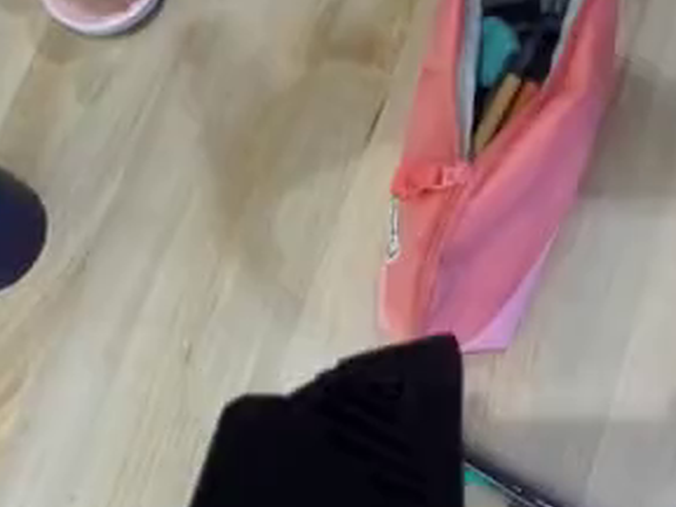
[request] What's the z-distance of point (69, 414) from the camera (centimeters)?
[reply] 51 centimeters.
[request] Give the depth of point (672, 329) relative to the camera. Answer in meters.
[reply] 0.45 meters.
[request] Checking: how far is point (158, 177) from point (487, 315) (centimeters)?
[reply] 23 centimeters.
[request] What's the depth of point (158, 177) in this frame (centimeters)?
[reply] 54 centimeters.
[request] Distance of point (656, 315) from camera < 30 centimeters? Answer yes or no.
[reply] No.
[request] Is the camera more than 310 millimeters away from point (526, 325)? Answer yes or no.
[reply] Yes.
